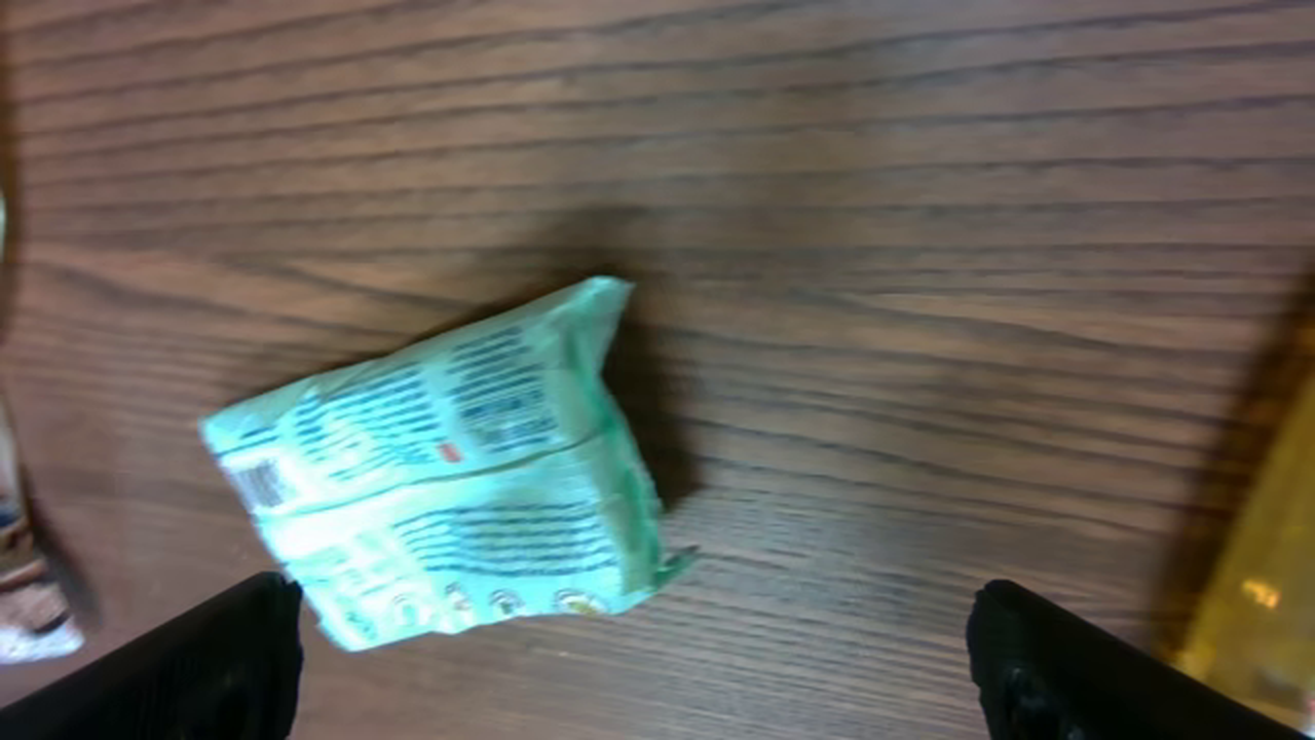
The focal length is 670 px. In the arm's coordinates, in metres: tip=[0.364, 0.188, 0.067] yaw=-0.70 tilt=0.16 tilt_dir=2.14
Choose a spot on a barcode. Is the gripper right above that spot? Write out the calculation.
Barcode: pixel (261, 486)
Where the gripper would land: (698, 402)
Error right in the image ~ -0.106 m
Error up in the image ~ -0.021 m
Image right, in the arm's axes = (cos(yaw), sin(yaw)) = (cos(-0.70), sin(-0.70)) = (0.765, -0.644)
Image up, in the arm's axes = (-sin(yaw), cos(yaw)) = (0.644, 0.765)
Move = error right * image right + error up * image up = -0.106 * (0.765, -0.644) + (-0.021) * (0.644, 0.765) = (-0.095, 0.052) m
Target = tip + move = (0.364, 0.188) + (-0.095, 0.052) = (0.269, 0.240) m
Distance to move = sqrt((-0.095)**2 + 0.052**2) = 0.108 m
Lined up (within 0.02 m)? 0.108 >= 0.02, so no
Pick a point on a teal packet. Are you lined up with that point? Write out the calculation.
Teal packet: pixel (436, 471)
Where the gripper would land: (698, 402)
Error right in the image ~ -0.057 m
Error up in the image ~ -0.010 m
Image right, in the arm's axes = (cos(yaw), sin(yaw)) = (cos(-0.70), sin(-0.70)) = (0.765, -0.644)
Image up, in the arm's axes = (-sin(yaw), cos(yaw)) = (0.644, 0.765)
Move = error right * image right + error up * image up = -0.057 * (0.765, -0.644) + (-0.010) * (0.644, 0.765) = (-0.050, 0.029) m
Target = tip + move = (0.364, 0.188) + (-0.050, 0.029) = (0.314, 0.217) m
Distance to move = sqrt((-0.050)**2 + 0.029**2) = 0.058 m
Lined up (within 0.02 m)? 0.058 >= 0.02, so no
